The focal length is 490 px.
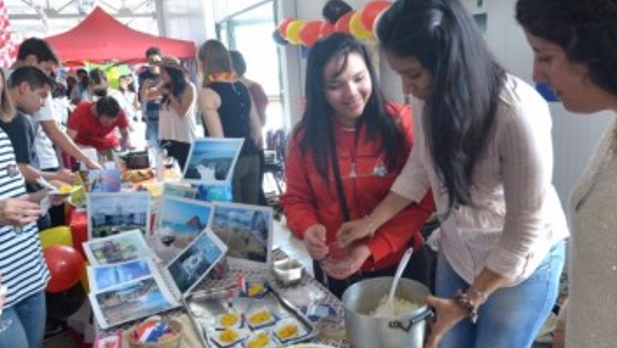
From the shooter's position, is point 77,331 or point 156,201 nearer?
point 156,201

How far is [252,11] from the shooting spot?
7.61 m

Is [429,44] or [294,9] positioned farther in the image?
[294,9]

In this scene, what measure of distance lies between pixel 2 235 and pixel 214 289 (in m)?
0.67

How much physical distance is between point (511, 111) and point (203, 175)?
1.16 metres

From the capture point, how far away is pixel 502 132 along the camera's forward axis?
1135 mm

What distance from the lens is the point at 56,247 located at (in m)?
2.56

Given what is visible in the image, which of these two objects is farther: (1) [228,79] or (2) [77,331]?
(1) [228,79]

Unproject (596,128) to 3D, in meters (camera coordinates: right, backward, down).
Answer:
(1.40, -2.30, -0.22)

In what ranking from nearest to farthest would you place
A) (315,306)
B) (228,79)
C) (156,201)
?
1. (315,306)
2. (156,201)
3. (228,79)

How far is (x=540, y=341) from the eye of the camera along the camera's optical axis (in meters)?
2.21

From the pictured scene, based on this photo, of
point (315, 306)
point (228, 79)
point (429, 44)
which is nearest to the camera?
point (429, 44)

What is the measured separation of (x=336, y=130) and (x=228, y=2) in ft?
25.2

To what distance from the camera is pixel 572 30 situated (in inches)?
27.2

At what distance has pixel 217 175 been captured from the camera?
186 centimetres

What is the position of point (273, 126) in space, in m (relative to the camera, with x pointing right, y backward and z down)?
(-0.54, -7.85, -0.76)

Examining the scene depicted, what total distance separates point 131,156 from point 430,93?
9.78ft

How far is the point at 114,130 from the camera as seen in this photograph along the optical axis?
185 inches

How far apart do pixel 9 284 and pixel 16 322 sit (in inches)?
4.7

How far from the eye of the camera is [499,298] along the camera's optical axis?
1289 millimetres

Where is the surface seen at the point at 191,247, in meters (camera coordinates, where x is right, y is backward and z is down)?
(-0.38, -1.61, 0.24)

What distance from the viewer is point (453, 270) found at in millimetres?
1459

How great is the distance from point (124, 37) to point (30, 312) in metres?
6.63
